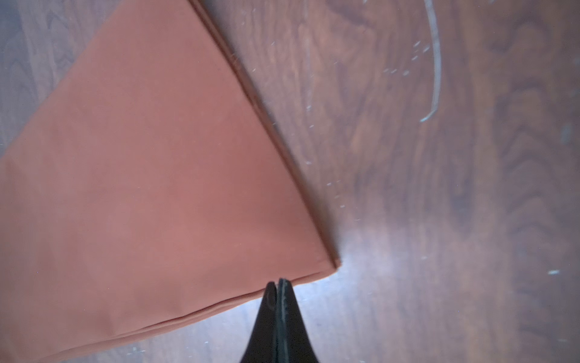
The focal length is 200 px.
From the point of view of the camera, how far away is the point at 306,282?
0.508ft

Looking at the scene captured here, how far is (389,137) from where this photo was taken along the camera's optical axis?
134 mm

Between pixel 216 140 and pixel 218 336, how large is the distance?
0.157m

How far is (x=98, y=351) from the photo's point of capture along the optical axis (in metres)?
0.209

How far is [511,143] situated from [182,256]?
24.3cm

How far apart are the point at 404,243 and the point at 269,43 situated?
0.160 meters

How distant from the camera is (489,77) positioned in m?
0.119

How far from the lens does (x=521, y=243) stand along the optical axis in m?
0.123

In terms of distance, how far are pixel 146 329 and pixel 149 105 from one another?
7.58 inches

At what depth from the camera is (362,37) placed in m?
0.132

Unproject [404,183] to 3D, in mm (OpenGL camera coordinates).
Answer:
(81, -3, -134)

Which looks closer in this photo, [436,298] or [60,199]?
[436,298]

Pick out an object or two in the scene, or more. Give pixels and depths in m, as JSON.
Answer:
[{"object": "skirt", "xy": [156, 188], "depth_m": 0.176}]

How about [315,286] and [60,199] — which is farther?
[60,199]

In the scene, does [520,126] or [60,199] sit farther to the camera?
[60,199]

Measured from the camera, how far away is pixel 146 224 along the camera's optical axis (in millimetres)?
181

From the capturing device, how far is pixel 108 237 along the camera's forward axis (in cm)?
19.1

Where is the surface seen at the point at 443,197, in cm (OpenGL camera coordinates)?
(10.3, -1.1, -13.0)
